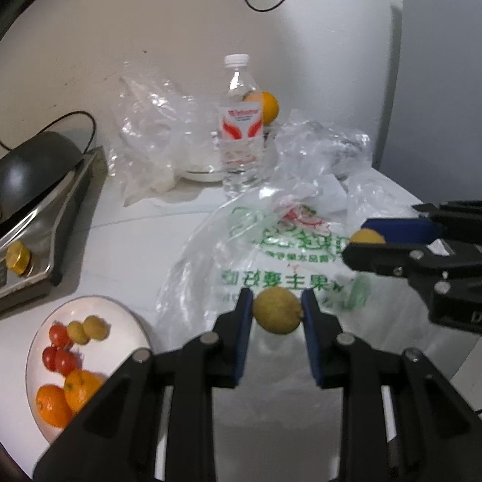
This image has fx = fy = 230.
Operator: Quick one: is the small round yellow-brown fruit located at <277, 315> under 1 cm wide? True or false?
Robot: false
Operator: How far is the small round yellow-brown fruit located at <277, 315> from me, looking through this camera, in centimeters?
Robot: approximately 10.4 cm
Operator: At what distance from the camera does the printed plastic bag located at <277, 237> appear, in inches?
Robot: approximately 11.2 in
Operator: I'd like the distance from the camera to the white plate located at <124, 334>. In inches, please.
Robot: approximately 6.7 in
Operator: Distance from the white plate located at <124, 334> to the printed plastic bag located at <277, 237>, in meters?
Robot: approximately 0.210 m
